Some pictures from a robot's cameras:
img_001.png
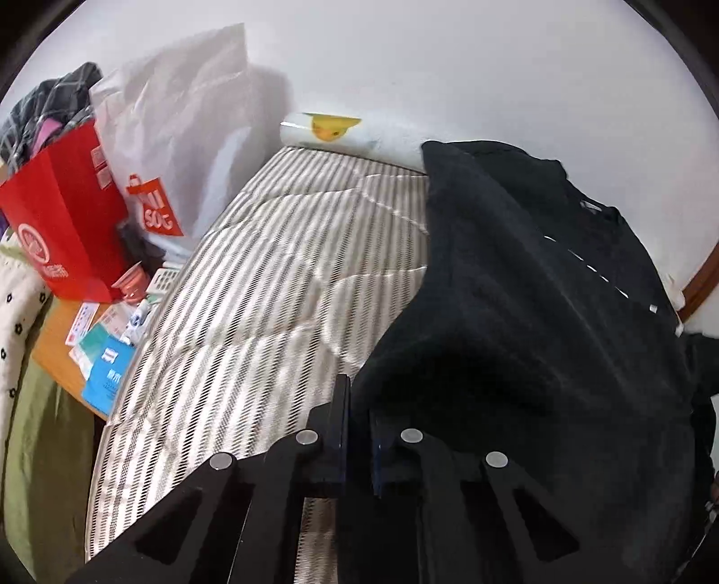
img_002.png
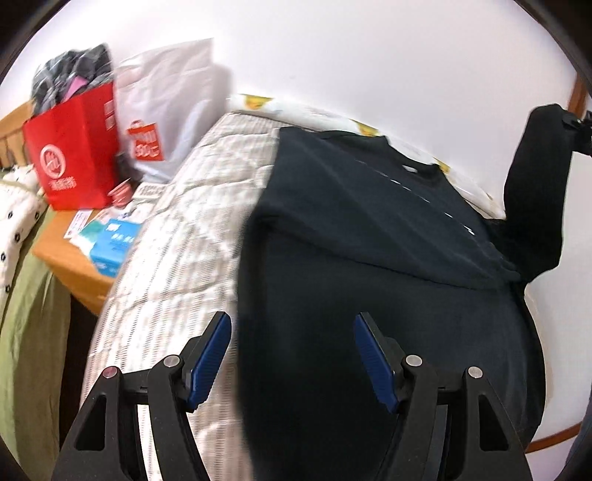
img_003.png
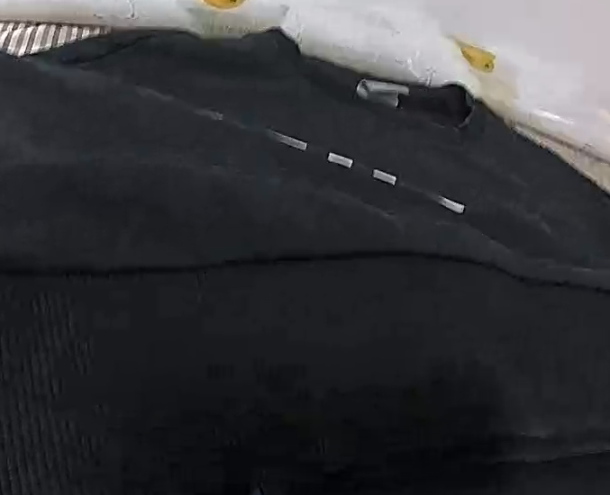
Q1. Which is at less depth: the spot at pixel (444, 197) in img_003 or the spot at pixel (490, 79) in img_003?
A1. spot at pixel (444, 197) in img_003

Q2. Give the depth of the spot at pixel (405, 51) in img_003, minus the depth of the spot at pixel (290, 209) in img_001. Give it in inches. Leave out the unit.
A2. 9.2

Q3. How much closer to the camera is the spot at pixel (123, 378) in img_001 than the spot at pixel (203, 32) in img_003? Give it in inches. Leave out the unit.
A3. 10.6

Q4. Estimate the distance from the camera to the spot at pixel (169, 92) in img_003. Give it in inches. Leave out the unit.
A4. 11.4

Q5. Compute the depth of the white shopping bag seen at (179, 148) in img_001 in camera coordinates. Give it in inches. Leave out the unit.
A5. 8.5

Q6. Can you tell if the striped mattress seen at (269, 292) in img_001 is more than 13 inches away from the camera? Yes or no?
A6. No

